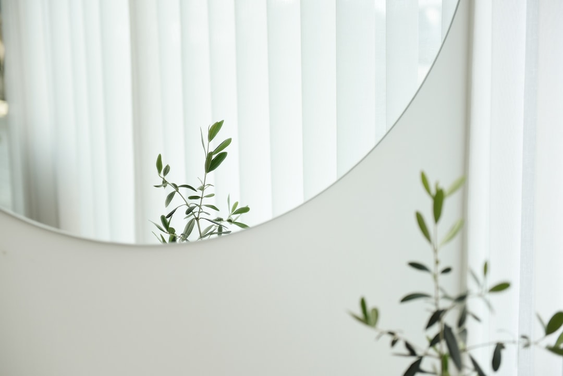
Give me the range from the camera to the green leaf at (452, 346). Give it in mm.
~819 mm

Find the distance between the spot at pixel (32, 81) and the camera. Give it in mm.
~989 mm

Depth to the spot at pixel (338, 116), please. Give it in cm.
~105.2 cm

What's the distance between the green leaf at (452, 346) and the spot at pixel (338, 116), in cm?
~37.0 cm

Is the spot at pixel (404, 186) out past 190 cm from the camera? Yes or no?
no

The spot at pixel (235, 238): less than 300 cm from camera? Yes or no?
yes

